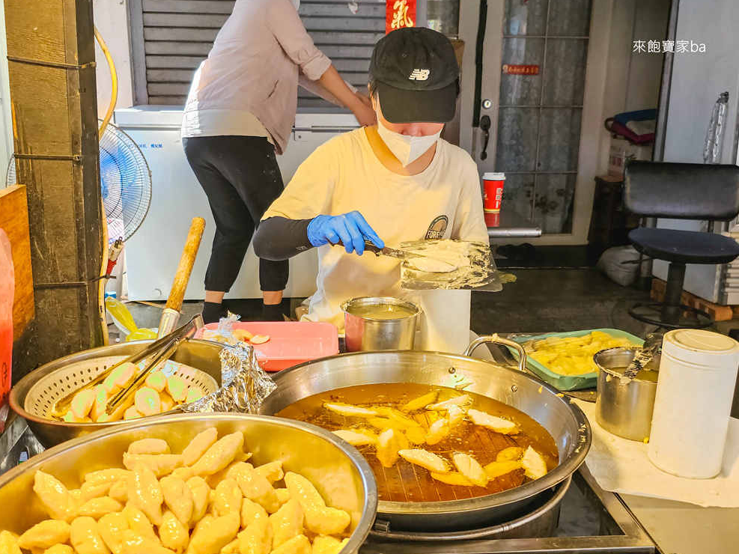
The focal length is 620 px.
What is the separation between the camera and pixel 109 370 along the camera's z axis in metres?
1.13

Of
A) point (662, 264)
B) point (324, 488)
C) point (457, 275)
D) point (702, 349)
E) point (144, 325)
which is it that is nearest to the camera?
point (324, 488)

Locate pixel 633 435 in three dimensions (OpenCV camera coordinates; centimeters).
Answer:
(54, 33, 127)

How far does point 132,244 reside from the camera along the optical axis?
4206mm

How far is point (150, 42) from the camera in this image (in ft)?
14.4

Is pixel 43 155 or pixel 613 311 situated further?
pixel 613 311

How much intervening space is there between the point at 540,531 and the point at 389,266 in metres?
1.18

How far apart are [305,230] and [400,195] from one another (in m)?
0.43

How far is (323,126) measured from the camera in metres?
4.16

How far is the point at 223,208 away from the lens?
3.83m

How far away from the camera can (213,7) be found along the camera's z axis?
4.33 metres

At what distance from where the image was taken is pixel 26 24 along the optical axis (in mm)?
1143

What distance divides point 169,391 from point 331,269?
40.7 inches

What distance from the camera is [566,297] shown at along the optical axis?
4872 mm

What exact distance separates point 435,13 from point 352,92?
7.55 feet

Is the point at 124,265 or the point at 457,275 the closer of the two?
the point at 457,275

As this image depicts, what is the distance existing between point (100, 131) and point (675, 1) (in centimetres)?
479

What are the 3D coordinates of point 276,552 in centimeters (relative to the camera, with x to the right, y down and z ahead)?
(-11, 32, 71)

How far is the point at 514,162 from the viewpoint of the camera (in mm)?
5665

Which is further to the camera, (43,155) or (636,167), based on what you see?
(636,167)

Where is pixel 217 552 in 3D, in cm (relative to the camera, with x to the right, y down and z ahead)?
(-18, 32, 72)

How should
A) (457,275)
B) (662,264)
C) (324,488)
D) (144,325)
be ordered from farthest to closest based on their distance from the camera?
(662,264)
(144,325)
(457,275)
(324,488)

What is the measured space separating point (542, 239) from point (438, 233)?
4.09 meters
